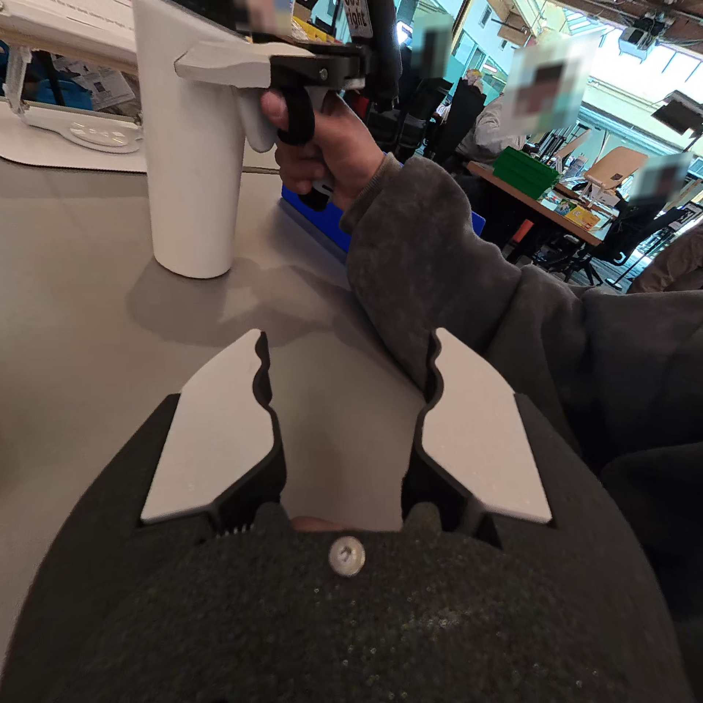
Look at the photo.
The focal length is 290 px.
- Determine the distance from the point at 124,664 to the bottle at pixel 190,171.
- About 0.280 metres apart.
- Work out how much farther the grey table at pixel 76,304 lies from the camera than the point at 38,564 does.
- The grey table at pixel 76,304 is 0.095 metres farther back.
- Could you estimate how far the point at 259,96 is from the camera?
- Roughly 0.208 metres.
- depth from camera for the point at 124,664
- The camera is 0.039 metres from the point at 124,664.
